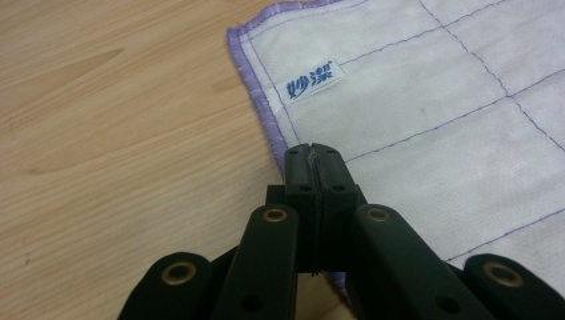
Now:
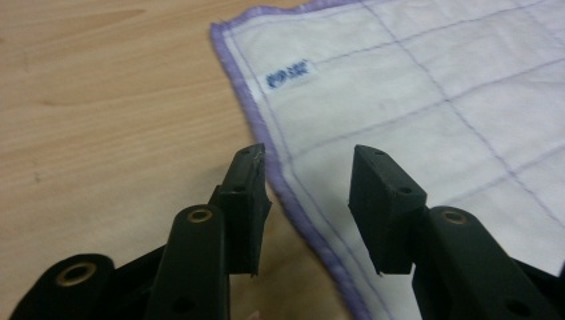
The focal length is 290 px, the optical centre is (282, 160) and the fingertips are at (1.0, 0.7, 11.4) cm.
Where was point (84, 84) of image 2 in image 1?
[68, 145]
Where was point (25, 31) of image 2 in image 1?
[10, 94]
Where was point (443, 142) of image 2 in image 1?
[503, 151]
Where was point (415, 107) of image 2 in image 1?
[465, 108]
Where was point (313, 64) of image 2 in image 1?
[340, 65]
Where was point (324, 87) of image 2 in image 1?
[353, 91]
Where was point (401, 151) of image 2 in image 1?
[448, 166]
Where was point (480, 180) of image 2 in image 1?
[557, 201]
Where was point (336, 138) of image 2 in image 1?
[366, 152]
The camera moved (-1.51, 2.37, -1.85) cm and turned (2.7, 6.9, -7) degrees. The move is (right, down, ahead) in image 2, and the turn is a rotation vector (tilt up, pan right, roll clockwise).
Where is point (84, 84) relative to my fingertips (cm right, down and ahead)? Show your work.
In image 1: (68, 145)
Lens distortion: small
With the camera's turn undone = (68, 145) rotated by (-2.7, -6.9, 7) degrees = (13, 127)
Parallax in x = 13 − 84 = -71 px
Pixels from centre = 13 − 282 = -269 px
Depth = (focal length × move right − pixels from centre × move ahead) ÷ parallax = (290 × (-1.51) − (-269) × (-1.85)) ÷ (-71) = (-437.9 − 497.65) ÷ (-71) = -935.55 ÷ (-71) = 13.2 cm
Right of the camera = (x − centre x) × depth ÷ focal length = (84 − 282) × 13.2 ÷ 290 = -9.0 cm
Down from the camera = (y − centre y) × depth ÷ focal length = (84 − 160) × 13.2 ÷ 290 = -3.5 cm
From the fingertips = (right, down, depth) − fingertips = (-9.0, -3.5, 13.2) − (1.0, 0.7, 11.4) = (-10.0, -4.2, 1.8) cm
Would the fingertips close on that exact spot? no
